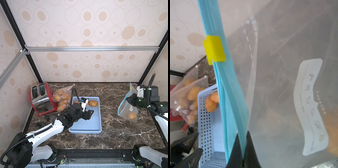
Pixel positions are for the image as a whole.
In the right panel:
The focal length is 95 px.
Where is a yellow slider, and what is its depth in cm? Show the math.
Position in the image: (214, 50)
Opposite edges: (210, 35), (217, 61)
Span in pixels = √((217 - 210)² + (61 - 35)²) = 27 px
Actual span ≈ 1.9 cm
Depth = focal length × actual span / span in pixels = 95 × 1.9 / 27 = 6.7 cm
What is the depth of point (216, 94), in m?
0.461
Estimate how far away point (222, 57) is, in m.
0.071
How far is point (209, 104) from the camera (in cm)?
49.4
